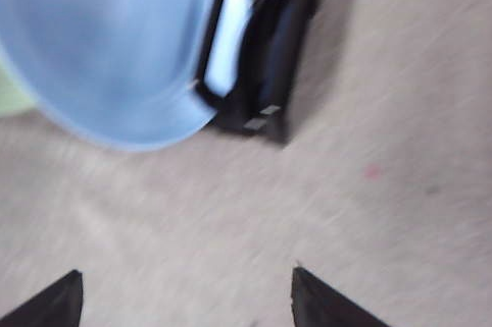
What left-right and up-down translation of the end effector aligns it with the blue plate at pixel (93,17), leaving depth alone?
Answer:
0.058 m left / 0.059 m up.
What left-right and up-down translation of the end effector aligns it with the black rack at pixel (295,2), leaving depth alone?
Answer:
0.064 m right / 0.068 m up.
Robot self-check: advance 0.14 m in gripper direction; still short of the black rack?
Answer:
Yes.
